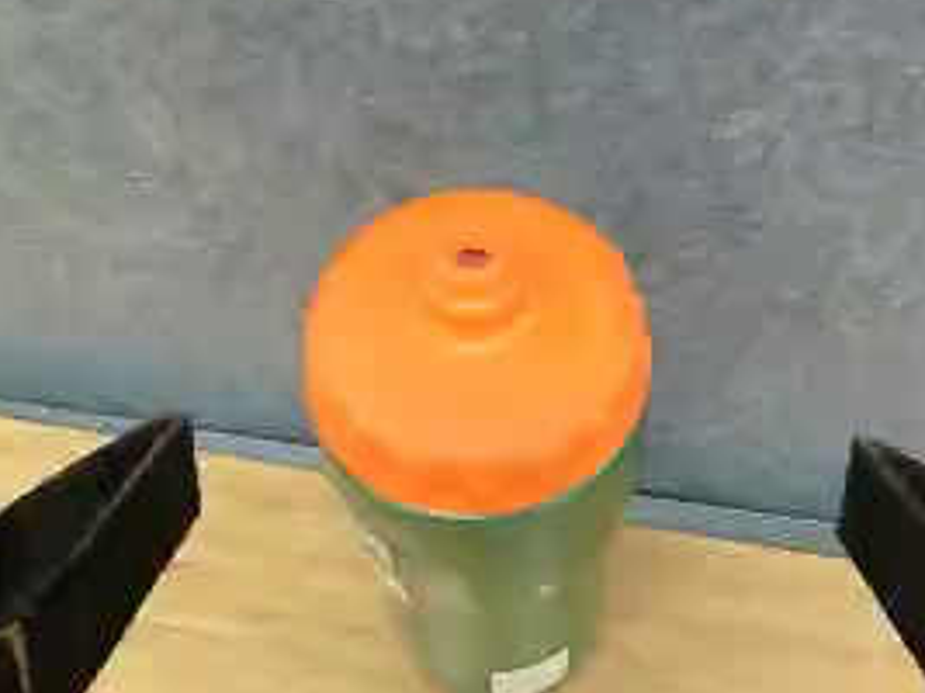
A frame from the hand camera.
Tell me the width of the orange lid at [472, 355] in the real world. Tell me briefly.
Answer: The width of the orange lid at [472, 355] is 0.068 metres.
